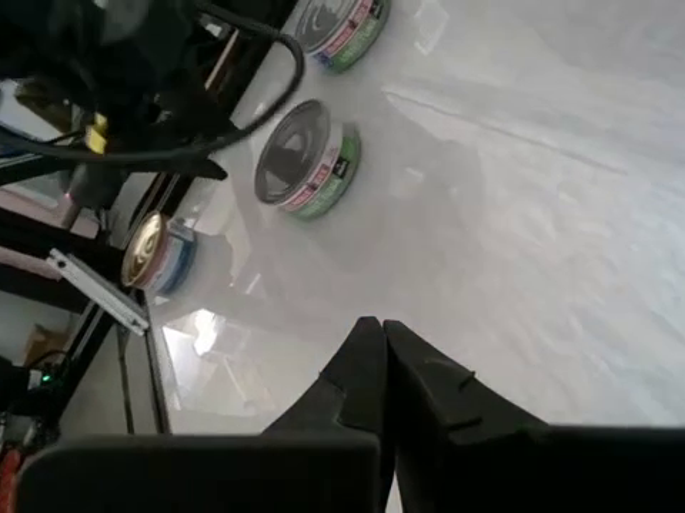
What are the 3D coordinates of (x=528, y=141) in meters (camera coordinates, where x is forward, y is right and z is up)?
(0.235, 0.095, 0.059)

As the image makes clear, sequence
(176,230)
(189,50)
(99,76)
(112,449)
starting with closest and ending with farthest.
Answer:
1. (112,449)
2. (99,76)
3. (189,50)
4. (176,230)

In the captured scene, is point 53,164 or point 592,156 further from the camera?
point 53,164

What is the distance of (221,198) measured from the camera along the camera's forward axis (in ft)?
1.63

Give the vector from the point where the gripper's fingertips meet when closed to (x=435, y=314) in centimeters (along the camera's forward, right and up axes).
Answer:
(13.1, 3.9, -1.1)

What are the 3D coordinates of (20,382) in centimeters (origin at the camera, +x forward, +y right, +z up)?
(62.1, -44.2, -17.3)

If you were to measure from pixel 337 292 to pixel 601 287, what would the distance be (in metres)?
0.16

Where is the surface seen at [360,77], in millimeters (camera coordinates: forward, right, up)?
(375, 14, 146)

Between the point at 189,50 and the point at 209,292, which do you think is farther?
the point at 209,292

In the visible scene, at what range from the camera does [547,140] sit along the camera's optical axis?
227 millimetres

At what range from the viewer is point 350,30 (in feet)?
1.19

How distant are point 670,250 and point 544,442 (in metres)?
0.17

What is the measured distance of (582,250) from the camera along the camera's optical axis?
0.642 feet

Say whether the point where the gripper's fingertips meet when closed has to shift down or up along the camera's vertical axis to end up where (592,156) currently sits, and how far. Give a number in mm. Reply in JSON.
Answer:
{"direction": "up", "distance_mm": 64}

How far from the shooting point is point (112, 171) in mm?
294

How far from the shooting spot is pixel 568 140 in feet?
0.72

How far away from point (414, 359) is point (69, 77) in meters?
0.32

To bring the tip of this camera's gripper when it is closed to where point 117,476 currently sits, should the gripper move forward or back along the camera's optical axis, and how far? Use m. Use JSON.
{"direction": "back", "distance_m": 0.074}

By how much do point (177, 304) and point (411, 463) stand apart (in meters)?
0.45

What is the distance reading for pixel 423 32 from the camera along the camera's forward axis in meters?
0.33

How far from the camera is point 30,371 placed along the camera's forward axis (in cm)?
64.3

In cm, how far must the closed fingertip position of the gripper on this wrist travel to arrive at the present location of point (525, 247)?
13.3

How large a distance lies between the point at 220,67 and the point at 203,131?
0.690ft

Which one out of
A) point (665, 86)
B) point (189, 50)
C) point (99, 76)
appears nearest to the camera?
point (665, 86)

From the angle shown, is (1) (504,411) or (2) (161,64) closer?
(1) (504,411)

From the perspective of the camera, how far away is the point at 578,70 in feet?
0.75

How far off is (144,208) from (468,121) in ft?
1.71
